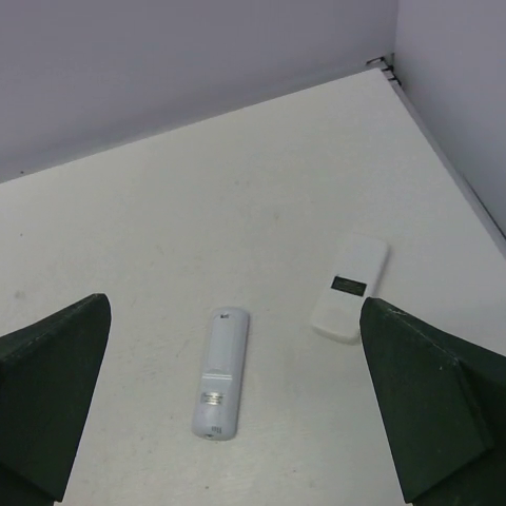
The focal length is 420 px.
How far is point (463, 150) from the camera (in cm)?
54.2
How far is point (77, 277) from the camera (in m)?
0.58
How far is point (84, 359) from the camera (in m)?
0.12
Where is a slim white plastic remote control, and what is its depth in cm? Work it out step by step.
Position in the image: (216, 410)
Edges: (212, 438), (227, 307)
Apparent size = √((227 - 212)² + (438 - 307)²) = 132 px
Actual size ≈ 14.1 cm
Distance = focal length · actual size / apparent size = 420 · 14.1 / 132 = 44.9 cm
